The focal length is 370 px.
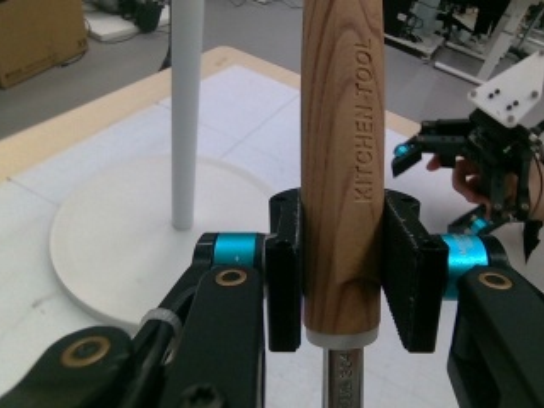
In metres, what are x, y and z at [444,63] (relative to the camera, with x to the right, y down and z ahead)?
(1.385, -1.127, 2.834)

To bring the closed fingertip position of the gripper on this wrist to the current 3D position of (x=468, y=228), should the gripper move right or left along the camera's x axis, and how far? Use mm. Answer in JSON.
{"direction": "right", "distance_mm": 184}

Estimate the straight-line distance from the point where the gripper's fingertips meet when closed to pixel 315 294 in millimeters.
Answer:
29

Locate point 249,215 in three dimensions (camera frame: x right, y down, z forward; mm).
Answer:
(-22, 11, 372)

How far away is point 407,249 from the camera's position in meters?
0.074

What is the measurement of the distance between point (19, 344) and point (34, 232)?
0.334 ft

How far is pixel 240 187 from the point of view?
0.399 m

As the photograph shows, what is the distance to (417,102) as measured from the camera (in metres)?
2.166

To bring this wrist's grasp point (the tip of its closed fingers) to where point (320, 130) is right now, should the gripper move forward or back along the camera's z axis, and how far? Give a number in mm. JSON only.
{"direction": "back", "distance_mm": 26}

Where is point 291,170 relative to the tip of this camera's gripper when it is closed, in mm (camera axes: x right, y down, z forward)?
(5, -48, 344)

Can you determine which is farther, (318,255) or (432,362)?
(432,362)

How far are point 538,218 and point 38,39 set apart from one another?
1875 millimetres

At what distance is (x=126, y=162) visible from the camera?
395 mm

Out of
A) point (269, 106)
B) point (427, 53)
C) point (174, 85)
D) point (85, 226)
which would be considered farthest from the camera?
point (427, 53)

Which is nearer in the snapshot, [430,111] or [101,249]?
[101,249]

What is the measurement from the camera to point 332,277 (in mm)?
87

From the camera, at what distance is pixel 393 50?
111.05 inches

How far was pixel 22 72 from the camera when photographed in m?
1.587

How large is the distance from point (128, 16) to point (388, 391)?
2.432 meters

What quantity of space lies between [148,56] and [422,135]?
191.4 cm

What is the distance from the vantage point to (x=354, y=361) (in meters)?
0.087

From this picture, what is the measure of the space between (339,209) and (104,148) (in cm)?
39.6

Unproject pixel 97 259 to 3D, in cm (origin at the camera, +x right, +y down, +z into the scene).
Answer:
(-13.7, 4.4, 30.5)

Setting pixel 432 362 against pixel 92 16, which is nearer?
pixel 432 362

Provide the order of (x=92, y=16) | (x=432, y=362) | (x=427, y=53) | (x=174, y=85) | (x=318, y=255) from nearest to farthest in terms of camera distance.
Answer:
(x=318, y=255) < (x=174, y=85) < (x=432, y=362) < (x=92, y=16) < (x=427, y=53)

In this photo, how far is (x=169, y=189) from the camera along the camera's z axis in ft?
1.239

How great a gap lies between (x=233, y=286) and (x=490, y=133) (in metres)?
0.367
